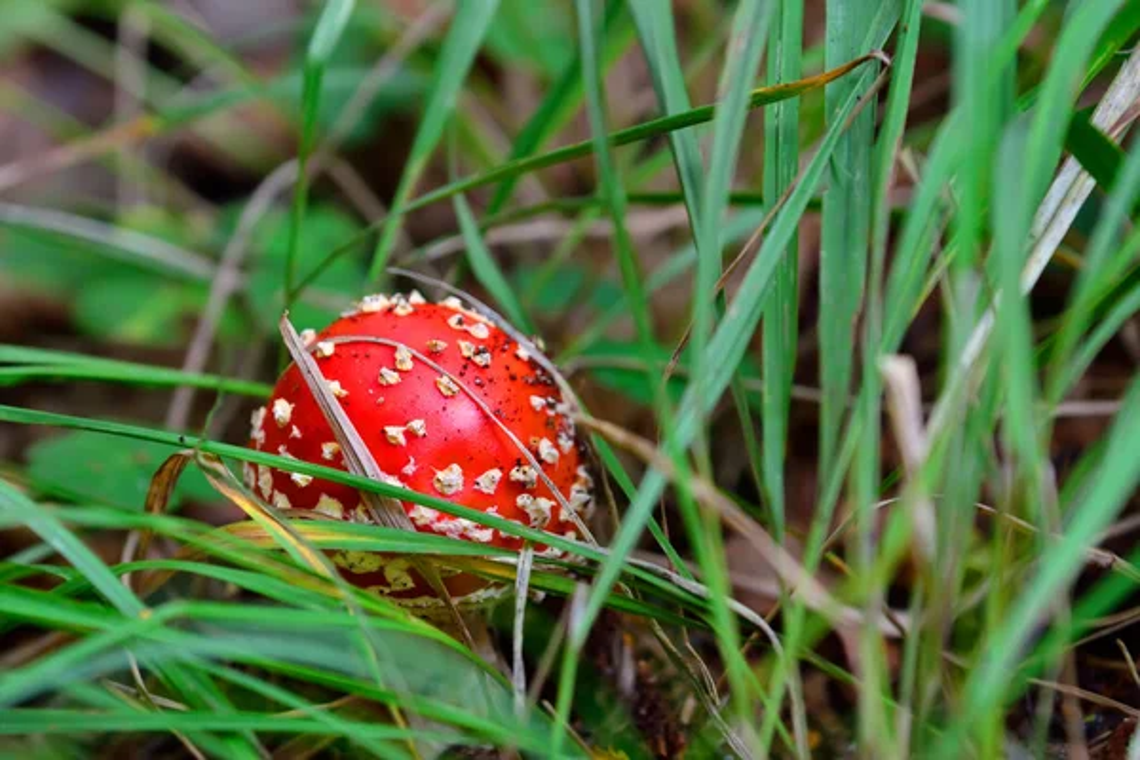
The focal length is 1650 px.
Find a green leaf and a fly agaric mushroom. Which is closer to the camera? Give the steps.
Green leaf: at (107, 470), depth ≈ 31.7 cm
Fly agaric mushroom: at (428, 436), depth ≈ 26.6 cm
Depths: 26.6 < 31.7
Closer: fly agaric mushroom
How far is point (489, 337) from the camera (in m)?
0.283
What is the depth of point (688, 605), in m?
0.248
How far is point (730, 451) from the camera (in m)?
0.351
